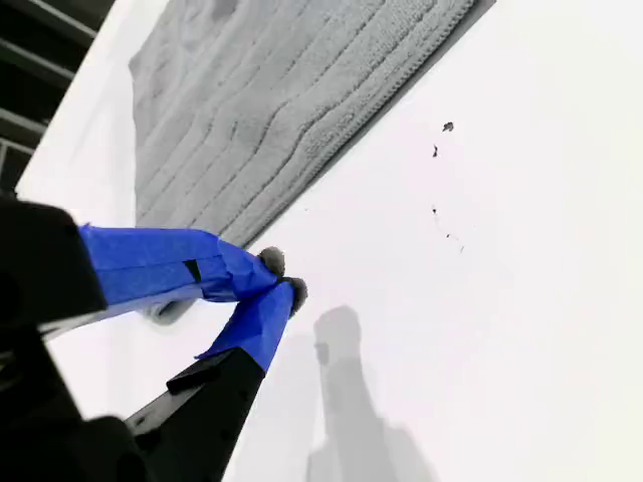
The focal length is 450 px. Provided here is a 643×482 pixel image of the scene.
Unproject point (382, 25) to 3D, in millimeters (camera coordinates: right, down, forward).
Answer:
(22, -83, 176)

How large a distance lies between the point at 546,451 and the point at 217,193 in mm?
183

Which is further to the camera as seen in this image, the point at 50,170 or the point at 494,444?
the point at 50,170

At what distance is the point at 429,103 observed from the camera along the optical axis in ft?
0.494

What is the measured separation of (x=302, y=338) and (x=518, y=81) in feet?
0.348

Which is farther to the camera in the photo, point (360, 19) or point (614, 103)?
point (360, 19)

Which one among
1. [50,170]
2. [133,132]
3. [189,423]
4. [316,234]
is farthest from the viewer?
[50,170]

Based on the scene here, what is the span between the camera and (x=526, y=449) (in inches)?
3.95

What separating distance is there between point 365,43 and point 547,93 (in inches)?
3.30

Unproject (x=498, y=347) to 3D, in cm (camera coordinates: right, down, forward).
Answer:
(4.2, 2.6, 11.1)

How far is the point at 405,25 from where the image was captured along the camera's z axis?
0.166m

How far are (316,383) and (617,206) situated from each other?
0.099 meters

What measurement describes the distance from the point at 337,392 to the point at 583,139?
9.8cm

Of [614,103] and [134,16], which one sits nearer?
[614,103]

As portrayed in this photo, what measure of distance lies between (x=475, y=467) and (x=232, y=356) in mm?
63

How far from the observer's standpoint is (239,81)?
0.839 feet

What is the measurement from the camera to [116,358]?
26.6 centimetres

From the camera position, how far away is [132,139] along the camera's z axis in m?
0.369

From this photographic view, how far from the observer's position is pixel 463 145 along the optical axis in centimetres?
13.6

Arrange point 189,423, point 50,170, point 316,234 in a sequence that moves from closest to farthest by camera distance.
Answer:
point 189,423 < point 316,234 < point 50,170

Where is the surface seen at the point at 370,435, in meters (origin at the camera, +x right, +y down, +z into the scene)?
(0.013, 0.055, 0.129)

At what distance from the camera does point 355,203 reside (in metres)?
0.162

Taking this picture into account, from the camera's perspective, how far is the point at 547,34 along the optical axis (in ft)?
0.414
